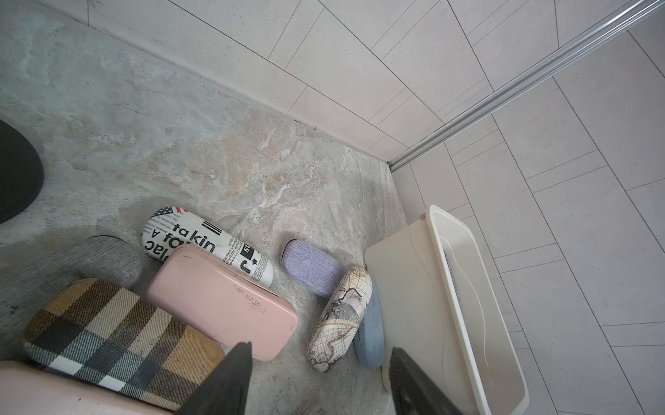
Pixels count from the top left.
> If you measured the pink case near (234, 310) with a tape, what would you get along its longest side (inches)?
6.3 in
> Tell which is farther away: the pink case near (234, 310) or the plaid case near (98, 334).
the pink case
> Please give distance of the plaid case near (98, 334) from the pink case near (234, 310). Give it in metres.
0.109 m
